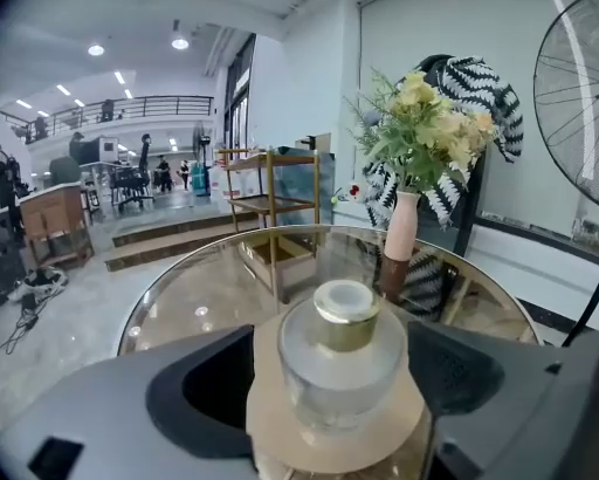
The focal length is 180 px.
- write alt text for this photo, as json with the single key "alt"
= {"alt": "a gripper around a clear bottle with a gold collar at a round glass table, with yellow flowers in a pink vase behind it"}
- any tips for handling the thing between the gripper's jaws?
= grip gently, it looks like glass
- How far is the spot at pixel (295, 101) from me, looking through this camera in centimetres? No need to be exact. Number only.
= 173
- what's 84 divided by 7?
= 12
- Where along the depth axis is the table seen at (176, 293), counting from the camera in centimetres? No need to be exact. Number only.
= 28
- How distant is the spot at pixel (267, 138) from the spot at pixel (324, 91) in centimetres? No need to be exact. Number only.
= 122
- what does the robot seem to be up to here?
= gripping or placing a glass bottle
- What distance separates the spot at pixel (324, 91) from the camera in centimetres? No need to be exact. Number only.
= 136
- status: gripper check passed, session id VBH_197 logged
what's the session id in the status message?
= VBH_197
